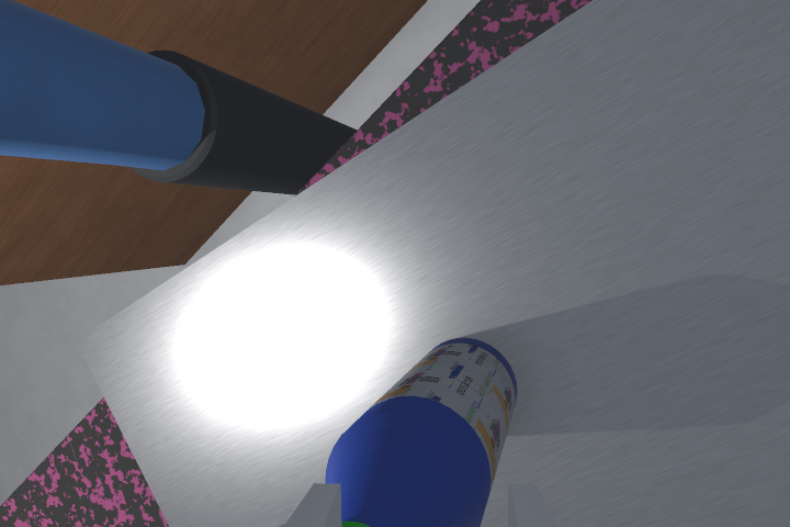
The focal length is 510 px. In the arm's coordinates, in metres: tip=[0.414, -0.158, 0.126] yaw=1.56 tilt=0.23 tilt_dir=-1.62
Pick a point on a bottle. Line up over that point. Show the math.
Bottle: at (428, 443)
Where the gripper would land: (509, 347)
Offset right in the picture ≈ -0.014 m
Offset up in the picture ≈ -0.002 m
Picture right, in the arm's axes = (cos(yaw), sin(yaw)) = (cos(1.56), sin(1.56)) = (0.011, 1.000)
Picture up, in the arm's axes = (-sin(yaw), cos(yaw)) = (-1.000, 0.011)
Move = offset right * picture right + offset up * picture up = -0.014 * (0.011, 1.000) + (-0.002) * (-1.000, 0.011) = (0.002, -0.014) m
Target = tip + move = (0.414, -0.158) + (0.002, -0.014) = (0.416, -0.172) m
Length of the move = sqrt(0.002^2 + (-0.014)^2) = 0.014 m
Lined up already (within 0.02 m)? 0.014 < 0.02, so yes
